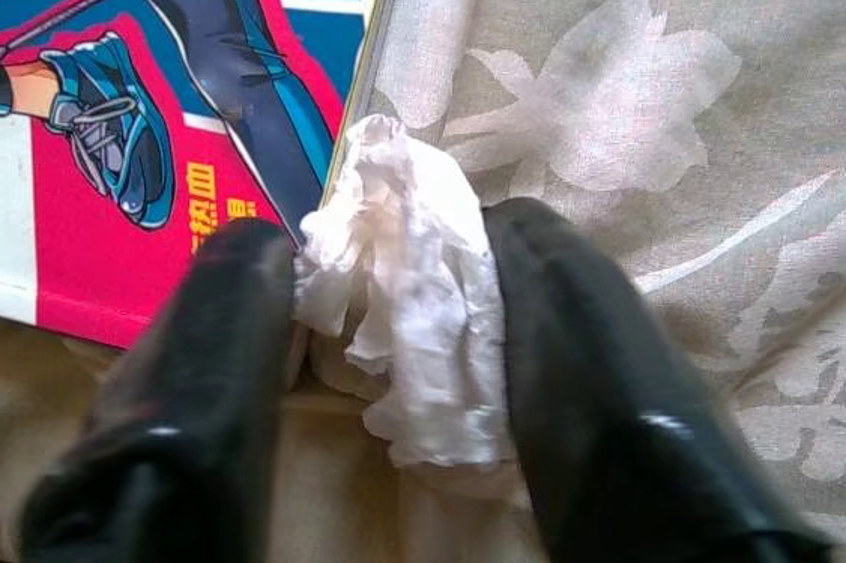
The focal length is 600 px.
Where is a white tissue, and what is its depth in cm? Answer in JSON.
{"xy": [397, 258], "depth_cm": 8.5}
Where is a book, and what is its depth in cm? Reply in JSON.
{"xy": [173, 110], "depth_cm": 10.0}
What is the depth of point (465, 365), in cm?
8.2
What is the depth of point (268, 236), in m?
0.089
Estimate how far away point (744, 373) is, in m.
0.098
